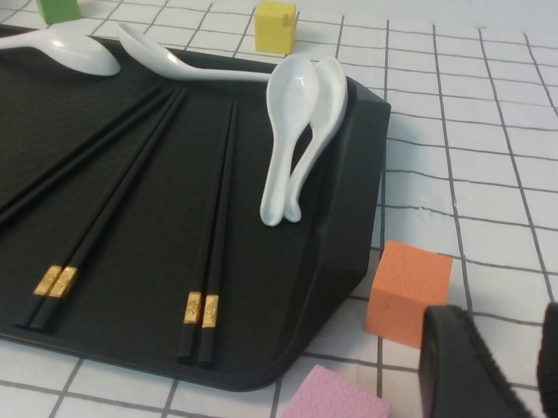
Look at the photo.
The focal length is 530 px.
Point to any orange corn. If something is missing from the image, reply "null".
null
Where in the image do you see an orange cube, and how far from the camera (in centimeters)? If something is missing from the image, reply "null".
407,293, 25.7 cm
